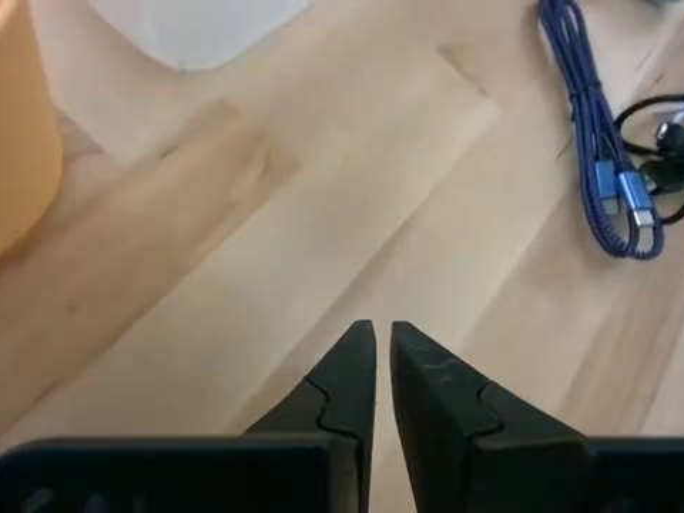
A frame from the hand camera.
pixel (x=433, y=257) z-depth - 0.190 meters
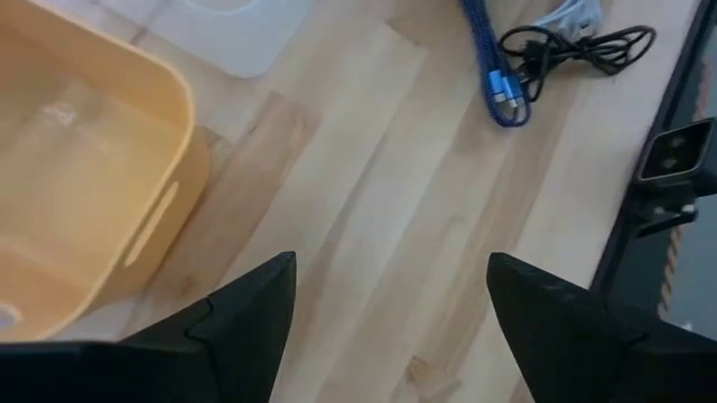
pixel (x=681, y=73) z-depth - 0.307 meters
